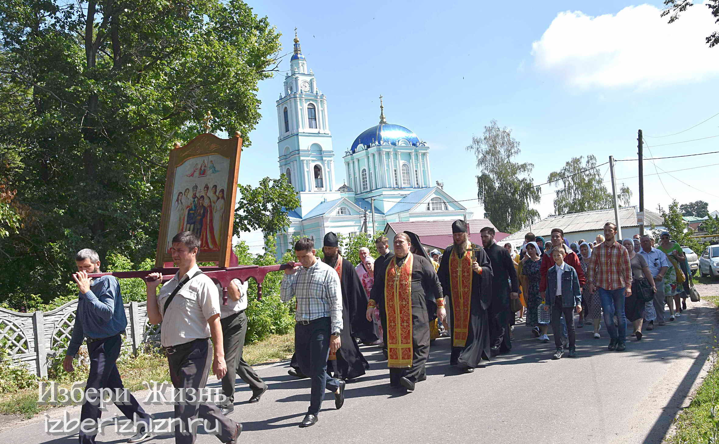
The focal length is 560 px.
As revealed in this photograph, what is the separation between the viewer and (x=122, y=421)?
19.6 ft

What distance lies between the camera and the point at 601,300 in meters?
8.34

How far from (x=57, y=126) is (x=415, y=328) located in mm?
11380

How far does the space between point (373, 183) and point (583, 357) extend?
6193 centimetres

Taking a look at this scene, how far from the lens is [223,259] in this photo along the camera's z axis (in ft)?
17.2

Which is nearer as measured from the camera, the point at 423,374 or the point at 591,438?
the point at 591,438

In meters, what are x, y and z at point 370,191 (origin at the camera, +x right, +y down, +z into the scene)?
(1.35, -3.82, 70.19)

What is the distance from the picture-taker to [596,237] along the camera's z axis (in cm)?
976

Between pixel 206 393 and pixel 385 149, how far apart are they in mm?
65236

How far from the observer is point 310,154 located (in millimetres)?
64062

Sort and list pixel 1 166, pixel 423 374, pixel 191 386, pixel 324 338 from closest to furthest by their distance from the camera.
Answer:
pixel 191 386, pixel 324 338, pixel 423 374, pixel 1 166

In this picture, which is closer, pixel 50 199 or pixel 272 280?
pixel 272 280

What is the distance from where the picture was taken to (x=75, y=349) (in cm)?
500

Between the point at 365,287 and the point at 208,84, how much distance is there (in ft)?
26.4

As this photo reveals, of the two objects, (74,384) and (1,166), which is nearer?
(74,384)

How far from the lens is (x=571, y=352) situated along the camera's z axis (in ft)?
26.3

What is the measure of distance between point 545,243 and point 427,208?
53093mm

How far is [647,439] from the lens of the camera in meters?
4.51

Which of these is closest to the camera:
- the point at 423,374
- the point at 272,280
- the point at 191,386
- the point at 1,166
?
the point at 191,386

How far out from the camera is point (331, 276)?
18.2 ft

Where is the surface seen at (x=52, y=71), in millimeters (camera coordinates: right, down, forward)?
(-7822, -3824, 14305)

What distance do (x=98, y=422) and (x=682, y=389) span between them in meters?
5.73

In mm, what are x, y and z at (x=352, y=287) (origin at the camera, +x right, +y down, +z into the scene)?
(-100, 879, 7527)
